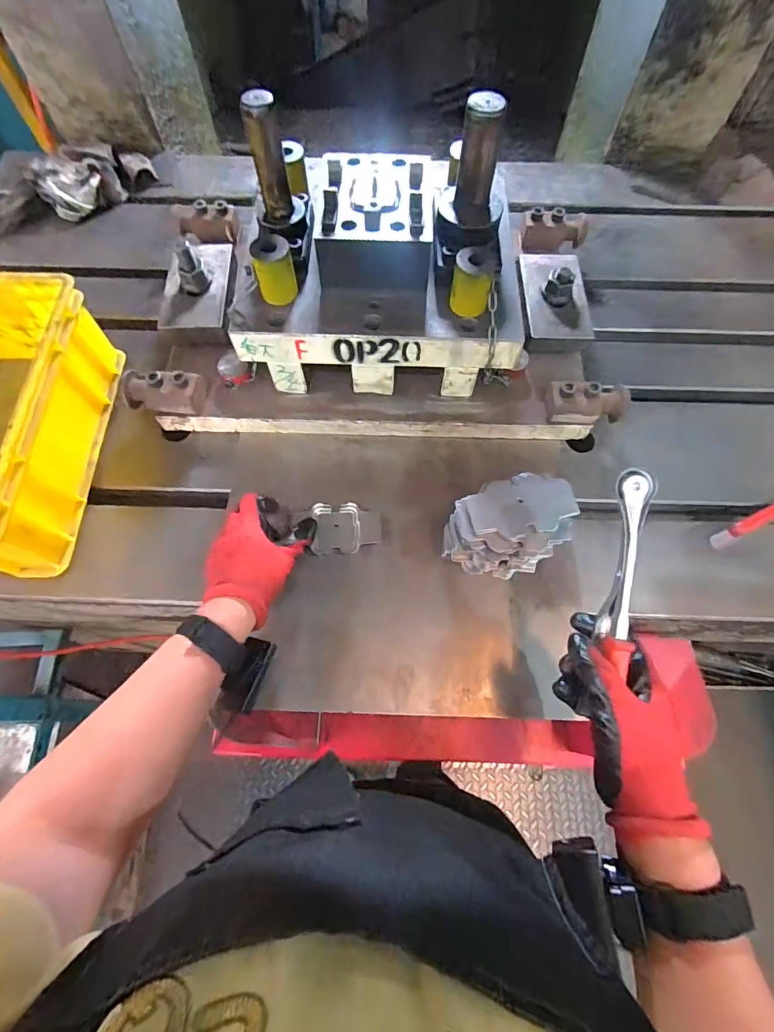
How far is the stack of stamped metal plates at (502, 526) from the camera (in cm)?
47.9
